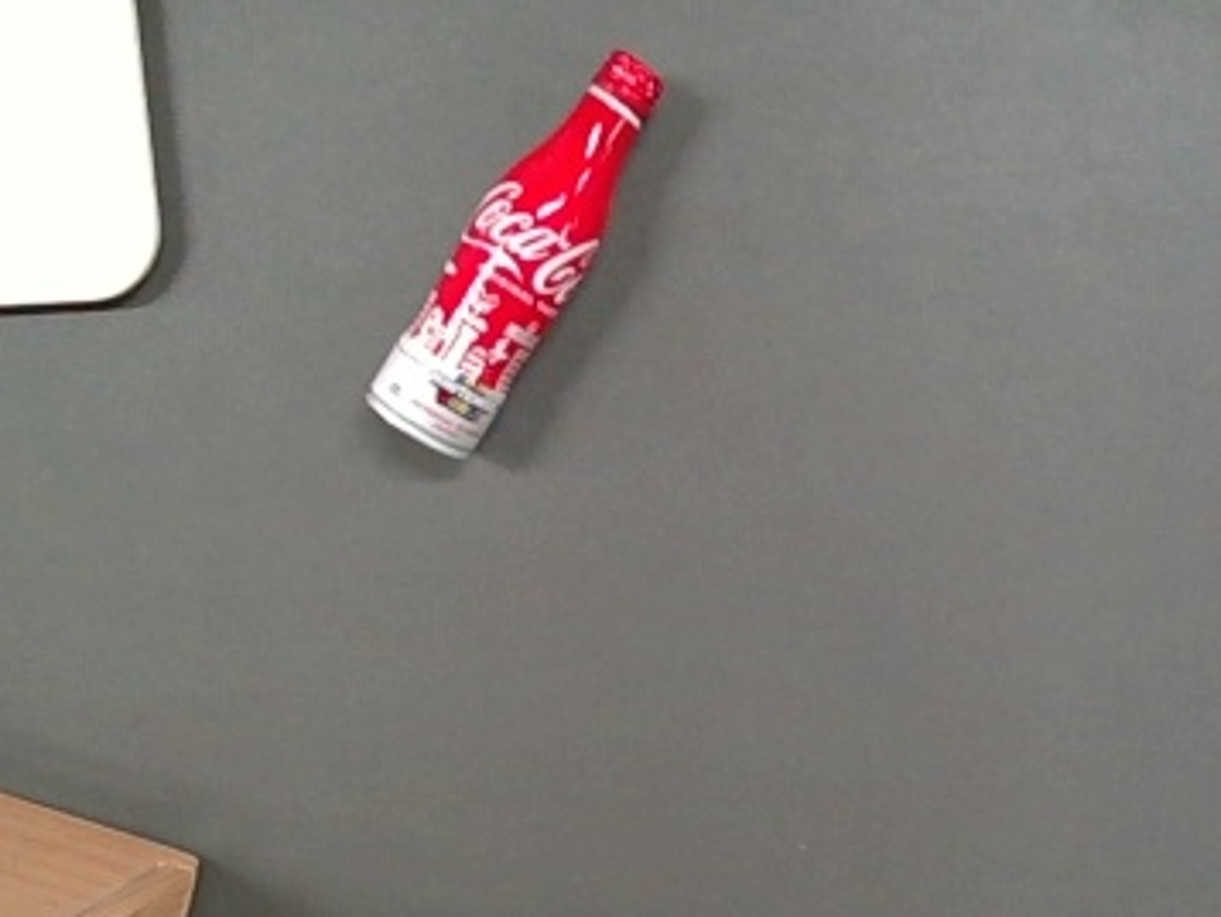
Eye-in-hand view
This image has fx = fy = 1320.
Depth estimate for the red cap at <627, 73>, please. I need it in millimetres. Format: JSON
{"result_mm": 560}
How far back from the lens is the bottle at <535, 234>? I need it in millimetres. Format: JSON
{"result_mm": 556}
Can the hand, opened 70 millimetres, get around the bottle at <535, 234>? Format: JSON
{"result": true}
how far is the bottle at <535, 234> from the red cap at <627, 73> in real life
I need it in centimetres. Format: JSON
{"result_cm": 8.0}
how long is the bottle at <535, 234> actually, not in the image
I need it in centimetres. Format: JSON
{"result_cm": 18.7}
